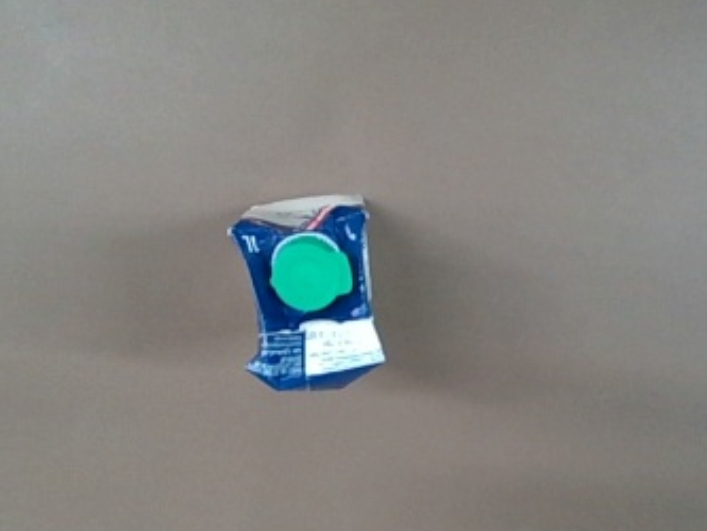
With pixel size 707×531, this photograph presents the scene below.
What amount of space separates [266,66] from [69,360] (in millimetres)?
238

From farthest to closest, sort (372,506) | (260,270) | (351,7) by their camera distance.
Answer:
(372,506), (351,7), (260,270)

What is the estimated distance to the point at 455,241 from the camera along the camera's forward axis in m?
0.550

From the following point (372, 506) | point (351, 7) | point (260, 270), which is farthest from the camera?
point (372, 506)

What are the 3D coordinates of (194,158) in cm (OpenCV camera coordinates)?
(-10.4, -7.0, 54.5)

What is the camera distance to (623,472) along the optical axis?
0.566 m

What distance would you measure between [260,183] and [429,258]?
123 millimetres

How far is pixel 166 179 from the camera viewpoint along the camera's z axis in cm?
54.7

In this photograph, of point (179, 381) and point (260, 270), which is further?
point (179, 381)

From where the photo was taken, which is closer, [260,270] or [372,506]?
[260,270]

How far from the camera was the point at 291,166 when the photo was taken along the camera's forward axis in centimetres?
54.5

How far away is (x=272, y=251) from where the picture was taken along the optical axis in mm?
358

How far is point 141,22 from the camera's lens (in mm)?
536

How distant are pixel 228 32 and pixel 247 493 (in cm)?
31.1

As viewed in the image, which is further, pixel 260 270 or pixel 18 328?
pixel 18 328

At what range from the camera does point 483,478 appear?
56.7cm

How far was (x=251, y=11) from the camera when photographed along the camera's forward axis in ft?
1.755

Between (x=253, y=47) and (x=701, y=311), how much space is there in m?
0.346

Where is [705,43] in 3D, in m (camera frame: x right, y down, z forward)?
(0.227, -0.143, 0.536)

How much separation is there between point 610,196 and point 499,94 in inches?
3.92

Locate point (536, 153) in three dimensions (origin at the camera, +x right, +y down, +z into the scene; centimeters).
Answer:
(12.0, -7.2, 54.4)

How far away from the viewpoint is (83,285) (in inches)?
21.83

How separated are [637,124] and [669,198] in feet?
0.176
